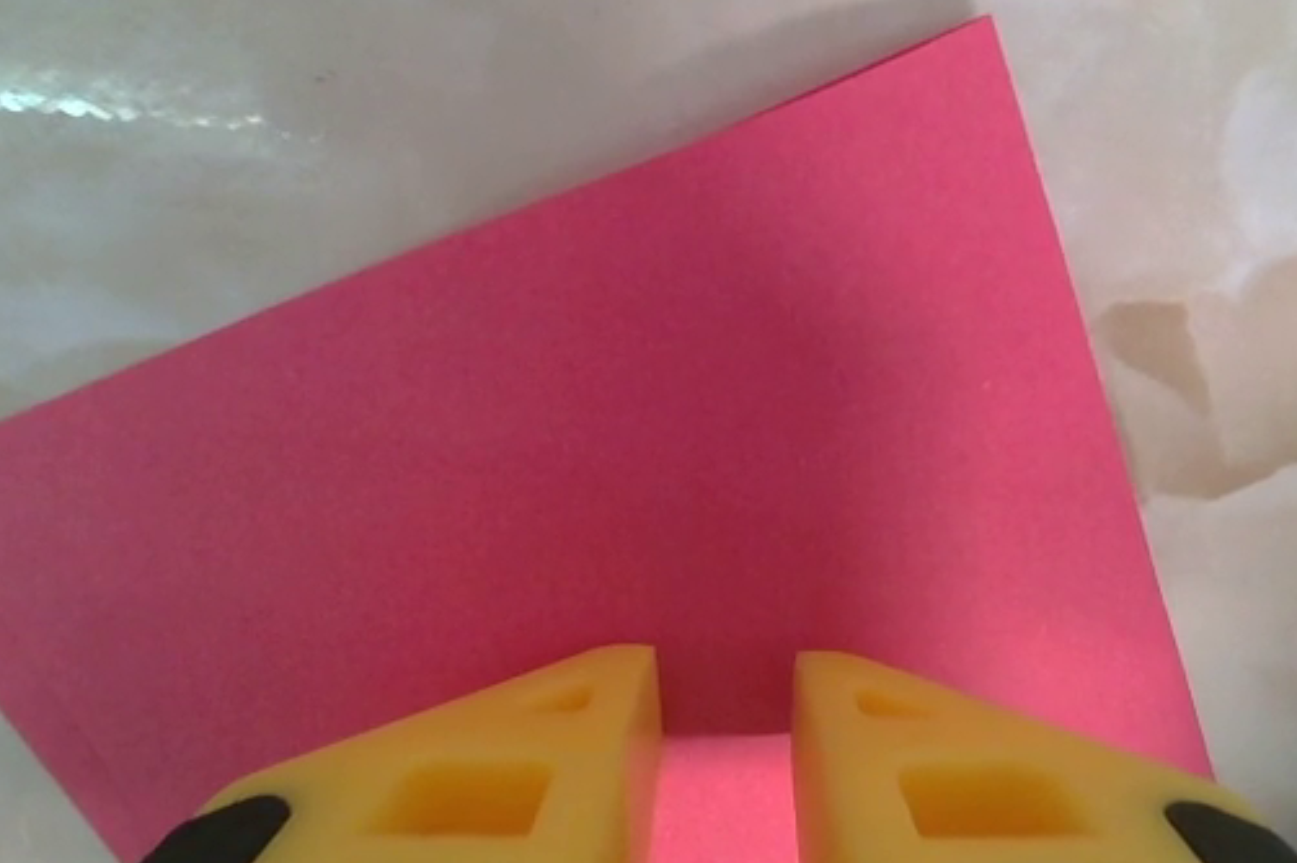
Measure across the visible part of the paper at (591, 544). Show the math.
True size: about 9.9 cm
Edges: (12, 718), (1098, 392)
Size in pixels = sqrt((1098 - 12)^2 + (718 - 392)^2) = 1134 px
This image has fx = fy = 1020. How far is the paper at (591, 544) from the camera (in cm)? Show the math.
Distance = focal length * true size / size in pixels = 1020 * 9.9 / 1134 = 8.9 cm
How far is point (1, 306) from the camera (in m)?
0.075
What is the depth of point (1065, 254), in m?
0.094
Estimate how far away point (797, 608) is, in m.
0.095
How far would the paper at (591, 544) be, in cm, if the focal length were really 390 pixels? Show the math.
Distance = focal length * true size / size in pixels = 390 * 9.9 / 1134 = 3.4 cm
